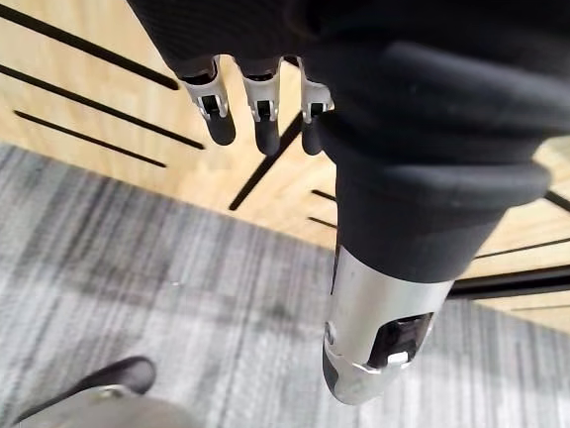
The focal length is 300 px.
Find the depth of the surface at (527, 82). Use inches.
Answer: Roughly 1.8 inches.
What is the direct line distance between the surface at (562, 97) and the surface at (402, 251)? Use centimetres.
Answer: Straight line: 3.8 centimetres.
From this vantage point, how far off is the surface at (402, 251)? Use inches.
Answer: Approximately 2.6 inches.
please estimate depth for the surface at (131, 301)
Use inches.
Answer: Roughly 24.4 inches.
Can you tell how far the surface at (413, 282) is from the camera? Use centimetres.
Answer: 7.0 centimetres from the camera.
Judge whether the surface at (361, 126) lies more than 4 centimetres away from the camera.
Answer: Yes
